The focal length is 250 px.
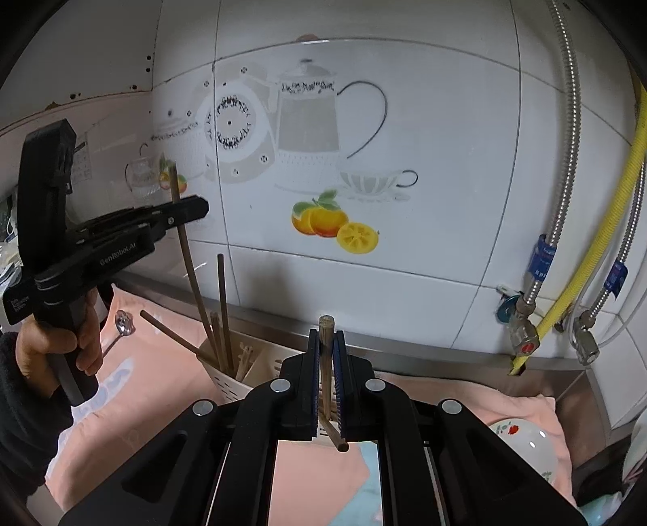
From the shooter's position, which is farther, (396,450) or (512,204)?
(512,204)

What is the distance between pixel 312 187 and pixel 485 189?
180 mm

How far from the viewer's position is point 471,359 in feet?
0.967

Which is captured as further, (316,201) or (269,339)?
(269,339)

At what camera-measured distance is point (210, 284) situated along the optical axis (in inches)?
15.08

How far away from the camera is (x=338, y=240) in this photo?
27.8 cm

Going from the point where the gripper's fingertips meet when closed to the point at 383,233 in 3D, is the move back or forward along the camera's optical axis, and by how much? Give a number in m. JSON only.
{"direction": "forward", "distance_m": 0.129}

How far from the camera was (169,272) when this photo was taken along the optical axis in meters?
0.406

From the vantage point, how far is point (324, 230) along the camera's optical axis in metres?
0.276

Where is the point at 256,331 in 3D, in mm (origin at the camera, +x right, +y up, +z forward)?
(-100, -86, 364)

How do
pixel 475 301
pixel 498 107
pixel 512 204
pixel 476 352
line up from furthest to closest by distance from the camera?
1. pixel 476 352
2. pixel 475 301
3. pixel 512 204
4. pixel 498 107

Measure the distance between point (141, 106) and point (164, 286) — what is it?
1.102ft

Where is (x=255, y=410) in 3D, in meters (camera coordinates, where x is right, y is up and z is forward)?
(-0.020, -0.040, 0.064)

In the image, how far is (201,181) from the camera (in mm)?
284

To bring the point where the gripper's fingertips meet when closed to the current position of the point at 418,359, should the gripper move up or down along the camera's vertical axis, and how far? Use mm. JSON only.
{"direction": "down", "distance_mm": 78}

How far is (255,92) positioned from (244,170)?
0.094 metres

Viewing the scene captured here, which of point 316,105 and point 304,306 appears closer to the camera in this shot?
point 316,105

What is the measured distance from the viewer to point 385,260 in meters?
0.274

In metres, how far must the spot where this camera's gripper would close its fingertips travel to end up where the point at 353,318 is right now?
0.209

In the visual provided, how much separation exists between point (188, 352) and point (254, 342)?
22.5cm

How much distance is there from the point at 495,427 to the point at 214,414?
1.362ft

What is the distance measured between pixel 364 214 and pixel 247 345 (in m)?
0.216

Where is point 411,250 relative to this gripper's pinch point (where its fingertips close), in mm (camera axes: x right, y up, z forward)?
(96, 63, 129)

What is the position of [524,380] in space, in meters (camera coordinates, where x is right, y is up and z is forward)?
(0.321, -0.169, 0.273)

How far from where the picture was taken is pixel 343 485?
0.247 metres

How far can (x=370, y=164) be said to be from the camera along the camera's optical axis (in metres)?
0.223

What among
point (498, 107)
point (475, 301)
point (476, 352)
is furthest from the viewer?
point (476, 352)
